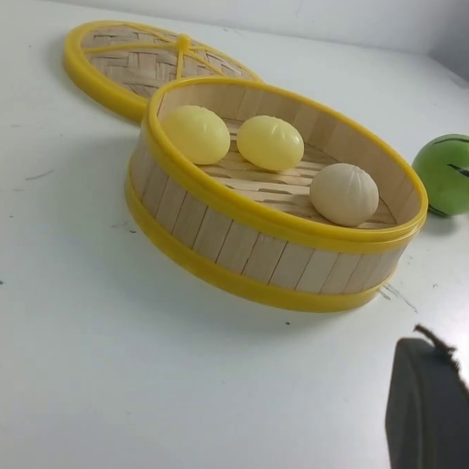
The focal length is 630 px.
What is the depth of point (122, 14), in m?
0.810
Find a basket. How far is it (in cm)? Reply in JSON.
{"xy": [225, 213], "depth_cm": 39.1}
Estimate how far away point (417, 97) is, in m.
0.936
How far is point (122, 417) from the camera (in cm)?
30.9
